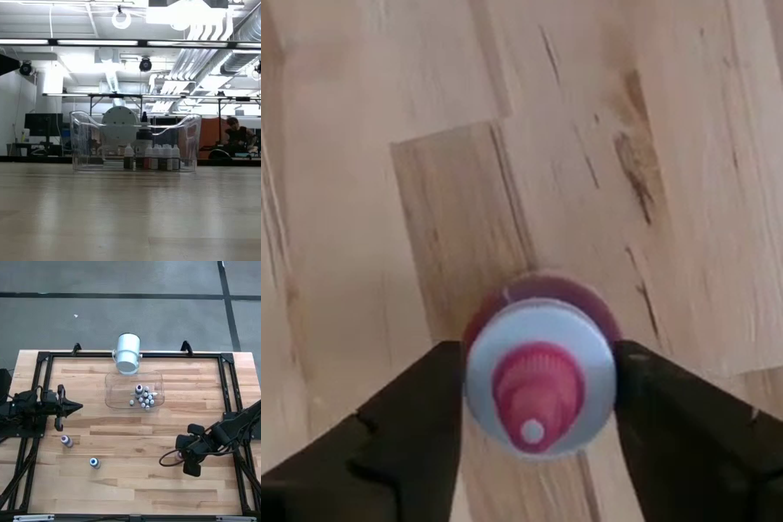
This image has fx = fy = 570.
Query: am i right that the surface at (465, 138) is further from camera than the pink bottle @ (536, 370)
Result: yes
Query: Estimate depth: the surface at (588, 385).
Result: 10 cm
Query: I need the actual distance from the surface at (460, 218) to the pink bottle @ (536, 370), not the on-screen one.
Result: 10 cm
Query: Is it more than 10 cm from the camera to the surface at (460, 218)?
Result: yes
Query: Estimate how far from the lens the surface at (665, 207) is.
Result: 19 cm
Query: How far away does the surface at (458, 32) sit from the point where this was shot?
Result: 19 cm
